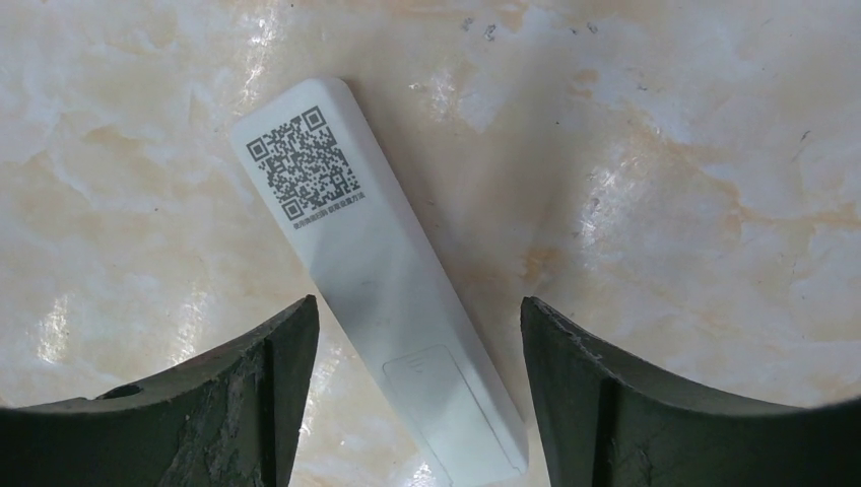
**Question:** The QR code — how wide is it in reality (mm)?
**Answer:** 24 mm.

